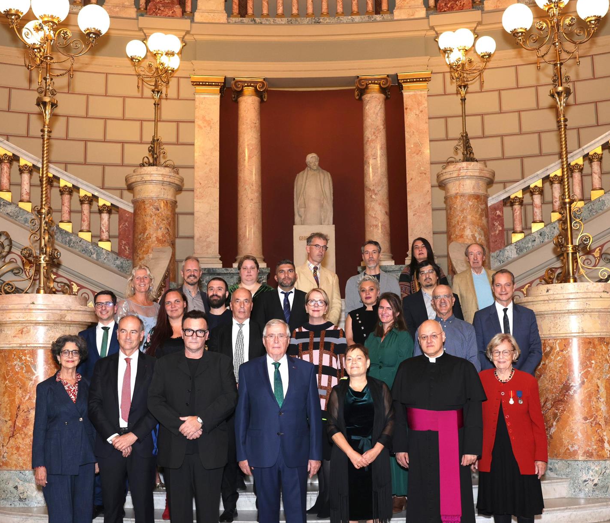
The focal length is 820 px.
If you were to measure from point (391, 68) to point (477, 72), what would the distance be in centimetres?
150

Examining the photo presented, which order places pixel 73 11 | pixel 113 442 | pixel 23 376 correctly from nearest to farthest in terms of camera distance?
pixel 113 442
pixel 23 376
pixel 73 11

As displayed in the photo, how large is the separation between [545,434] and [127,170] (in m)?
8.35

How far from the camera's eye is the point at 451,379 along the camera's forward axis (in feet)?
14.3

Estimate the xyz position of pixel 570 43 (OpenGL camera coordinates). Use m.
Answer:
(3.65, 2.99, -11.44)

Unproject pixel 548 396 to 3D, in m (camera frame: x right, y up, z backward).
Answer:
(1.71, -0.95, -5.78)

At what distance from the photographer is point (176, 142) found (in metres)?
11.9

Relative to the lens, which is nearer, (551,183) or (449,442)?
(449,442)

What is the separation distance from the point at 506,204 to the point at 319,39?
14.6 feet

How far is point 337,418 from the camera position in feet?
14.1

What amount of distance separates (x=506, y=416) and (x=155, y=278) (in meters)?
4.51

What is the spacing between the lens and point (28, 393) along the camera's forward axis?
5594 mm

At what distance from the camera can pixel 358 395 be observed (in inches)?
170

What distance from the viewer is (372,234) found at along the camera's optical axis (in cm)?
1127

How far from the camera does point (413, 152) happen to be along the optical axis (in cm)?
1156

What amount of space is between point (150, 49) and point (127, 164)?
9.35ft

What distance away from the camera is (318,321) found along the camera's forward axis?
506 centimetres

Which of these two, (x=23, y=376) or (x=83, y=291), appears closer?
(x=23, y=376)

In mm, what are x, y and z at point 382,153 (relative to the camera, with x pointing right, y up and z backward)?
(1069, 1493, -11499)

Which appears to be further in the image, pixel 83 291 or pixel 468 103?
pixel 468 103

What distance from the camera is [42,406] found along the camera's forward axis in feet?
14.6

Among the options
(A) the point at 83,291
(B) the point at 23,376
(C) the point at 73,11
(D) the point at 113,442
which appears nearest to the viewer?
(D) the point at 113,442

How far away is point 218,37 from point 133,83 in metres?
1.40
